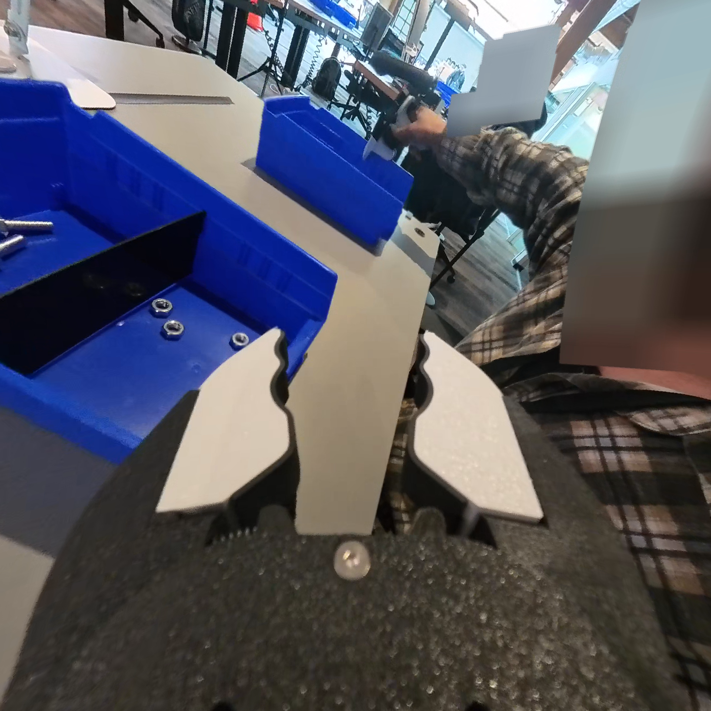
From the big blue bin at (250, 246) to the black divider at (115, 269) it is 0.111 meters.
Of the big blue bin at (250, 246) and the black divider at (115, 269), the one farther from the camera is the big blue bin.
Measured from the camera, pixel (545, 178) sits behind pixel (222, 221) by 0.209 meters.
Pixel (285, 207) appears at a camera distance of 0.521 meters.
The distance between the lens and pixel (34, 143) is 0.254 meters.
